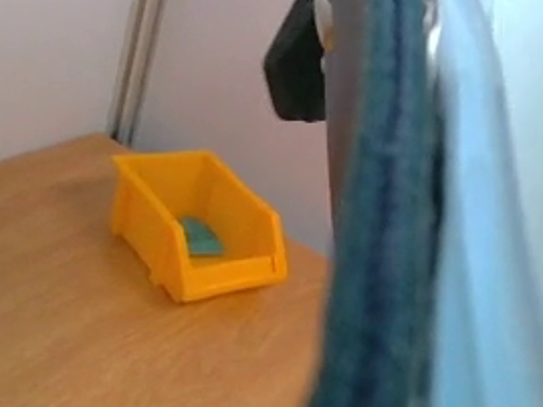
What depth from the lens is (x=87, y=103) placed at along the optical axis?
3.303ft

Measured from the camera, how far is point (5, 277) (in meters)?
0.753

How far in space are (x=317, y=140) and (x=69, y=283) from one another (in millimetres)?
331

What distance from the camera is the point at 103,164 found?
3.196ft

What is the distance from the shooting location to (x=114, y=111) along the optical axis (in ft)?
3.473

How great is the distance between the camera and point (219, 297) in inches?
31.68

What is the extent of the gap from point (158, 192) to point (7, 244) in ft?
0.535

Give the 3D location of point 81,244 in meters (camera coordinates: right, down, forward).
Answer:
(-0.186, 0.040, 0.824)

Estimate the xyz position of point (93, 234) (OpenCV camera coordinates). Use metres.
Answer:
(-0.178, 0.031, 0.843)

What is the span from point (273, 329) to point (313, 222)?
0.224 meters

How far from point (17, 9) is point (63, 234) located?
238 mm

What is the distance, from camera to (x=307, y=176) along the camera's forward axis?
3.154ft

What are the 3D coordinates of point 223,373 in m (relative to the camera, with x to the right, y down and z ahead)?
(-0.040, 0.148, 0.709)

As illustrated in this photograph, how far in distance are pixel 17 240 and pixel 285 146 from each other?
1.062 feet

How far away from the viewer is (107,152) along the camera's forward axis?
1.007 metres

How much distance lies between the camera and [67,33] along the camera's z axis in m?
0.922

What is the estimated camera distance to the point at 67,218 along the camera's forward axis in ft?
2.815
